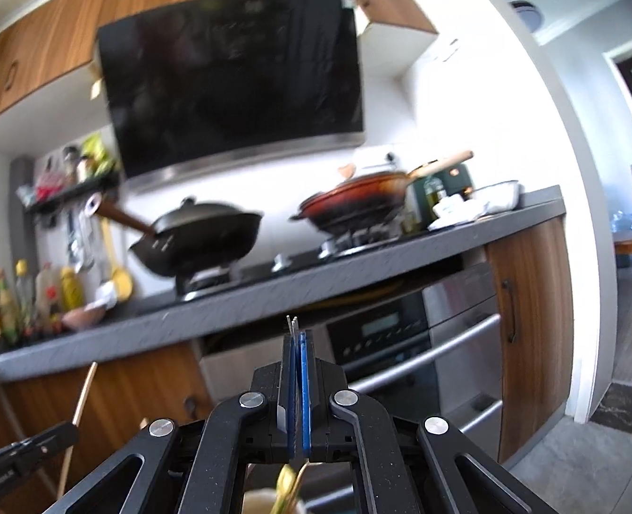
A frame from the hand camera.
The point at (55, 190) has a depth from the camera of 70.6 cm.
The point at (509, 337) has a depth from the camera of 55.6 cm.
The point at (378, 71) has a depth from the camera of 112.3 cm.
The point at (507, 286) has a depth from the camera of 55.9 cm.
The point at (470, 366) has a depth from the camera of 52.0 cm.
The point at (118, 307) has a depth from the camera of 80.4 cm.
